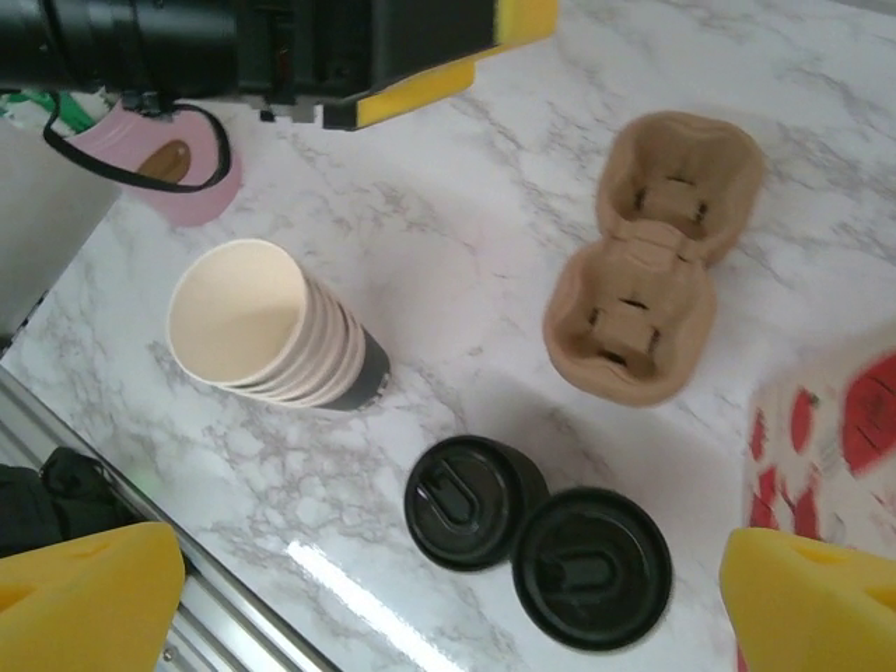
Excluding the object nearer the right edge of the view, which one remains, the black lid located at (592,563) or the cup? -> the cup
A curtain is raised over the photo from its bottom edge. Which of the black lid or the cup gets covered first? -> the black lid
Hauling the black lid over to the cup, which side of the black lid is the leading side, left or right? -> left
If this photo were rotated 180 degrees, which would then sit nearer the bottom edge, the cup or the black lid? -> the cup
